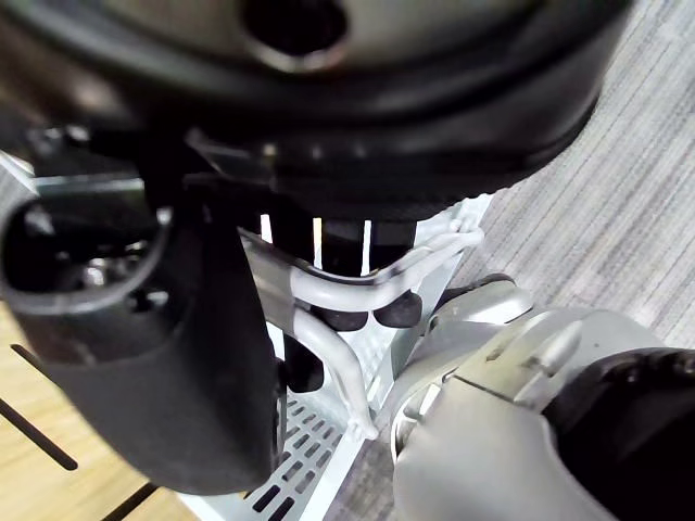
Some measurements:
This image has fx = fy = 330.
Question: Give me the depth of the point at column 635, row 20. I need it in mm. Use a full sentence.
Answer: Relative to the camera, the point at column 635, row 20 sits at a depth of 524 mm.

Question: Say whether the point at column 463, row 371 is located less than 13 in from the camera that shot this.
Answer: Yes.

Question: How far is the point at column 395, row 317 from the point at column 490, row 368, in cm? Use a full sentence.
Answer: The vector from the point at column 395, row 317 to the point at column 490, row 368 has a length of 7 cm.

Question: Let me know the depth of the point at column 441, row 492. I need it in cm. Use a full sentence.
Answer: The distance from the camera to the point at column 441, row 492 is 13 cm.

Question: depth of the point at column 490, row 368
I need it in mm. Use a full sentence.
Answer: The point at column 490, row 368 lies at roughly 158 mm from the camera.

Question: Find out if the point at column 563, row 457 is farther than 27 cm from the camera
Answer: No.

